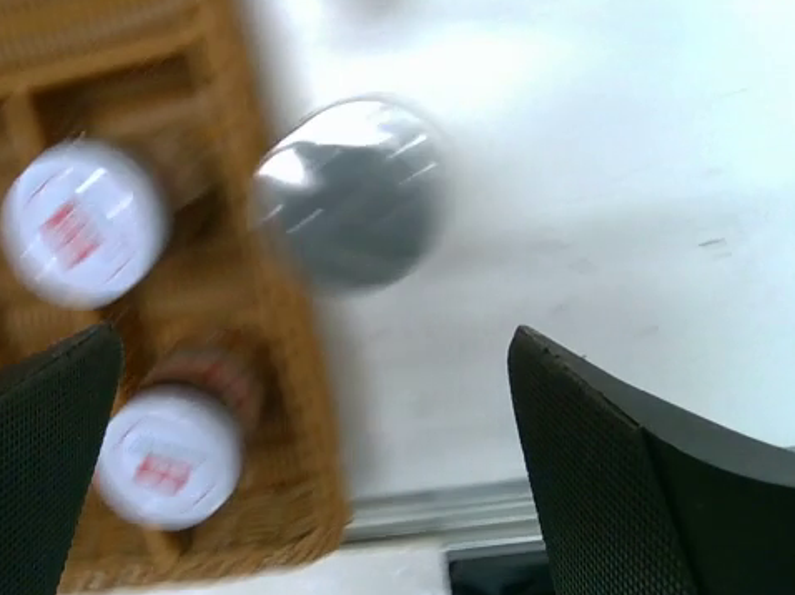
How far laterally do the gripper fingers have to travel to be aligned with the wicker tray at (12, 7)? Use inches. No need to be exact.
Roughly 6 in to the left.
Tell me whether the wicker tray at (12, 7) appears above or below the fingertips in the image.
The wicker tray at (12, 7) appears above the fingertips in the image.
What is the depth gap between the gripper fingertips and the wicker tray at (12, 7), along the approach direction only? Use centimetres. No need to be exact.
Still 23 cm.
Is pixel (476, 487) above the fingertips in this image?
No.
